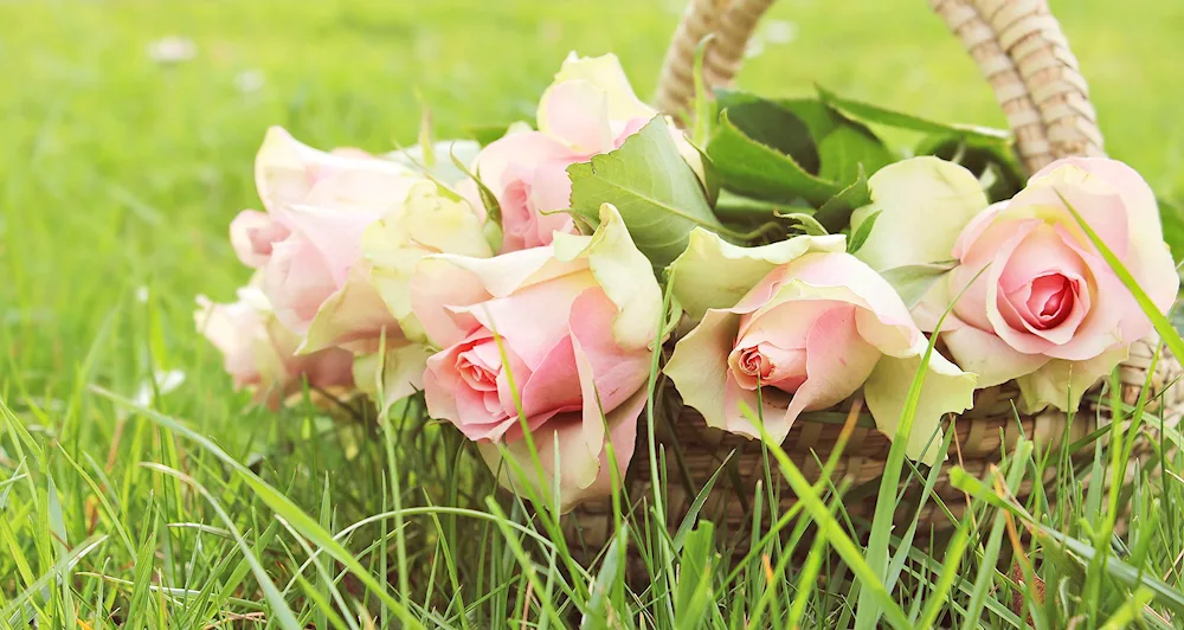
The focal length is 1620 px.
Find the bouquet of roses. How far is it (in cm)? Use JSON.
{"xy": [687, 276], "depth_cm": 44.7}
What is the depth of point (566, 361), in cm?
43.5
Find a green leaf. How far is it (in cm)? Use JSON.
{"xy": [906, 120], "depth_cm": 52.8}
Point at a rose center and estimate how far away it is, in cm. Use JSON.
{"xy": [772, 366], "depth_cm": 42.6}
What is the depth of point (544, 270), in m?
0.439
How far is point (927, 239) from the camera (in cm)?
47.1
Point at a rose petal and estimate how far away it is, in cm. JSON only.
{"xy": [733, 267], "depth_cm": 44.3}
